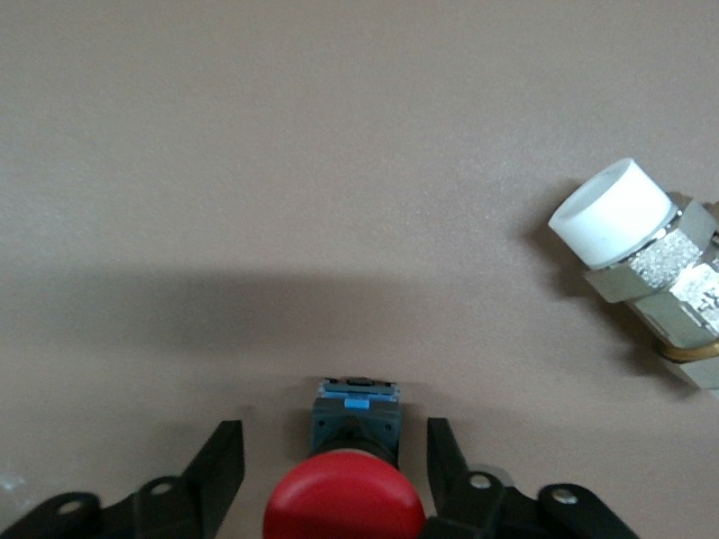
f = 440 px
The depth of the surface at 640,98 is 168 millimeters.
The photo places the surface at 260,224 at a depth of 172 millimeters.
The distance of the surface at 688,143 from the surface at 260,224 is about 170 millimeters.
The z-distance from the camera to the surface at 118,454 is 176 millimeters.
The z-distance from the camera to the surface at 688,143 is 168 millimeters.
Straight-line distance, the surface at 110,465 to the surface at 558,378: 185 millimeters.
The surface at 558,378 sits 172 millimeters from the camera.
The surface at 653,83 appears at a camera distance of 168 millimeters.
